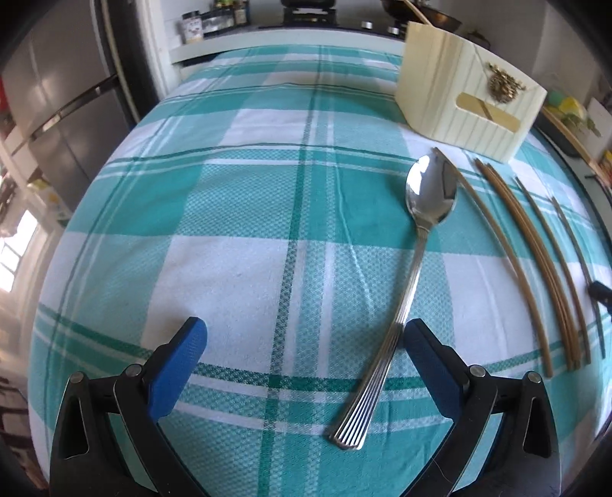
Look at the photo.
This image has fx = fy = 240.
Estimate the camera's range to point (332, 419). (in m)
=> 0.090
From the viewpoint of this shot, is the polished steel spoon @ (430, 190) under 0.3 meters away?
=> yes
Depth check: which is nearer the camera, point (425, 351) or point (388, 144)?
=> point (425, 351)
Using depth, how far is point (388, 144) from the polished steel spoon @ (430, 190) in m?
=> 0.076
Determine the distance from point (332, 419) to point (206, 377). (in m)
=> 0.064
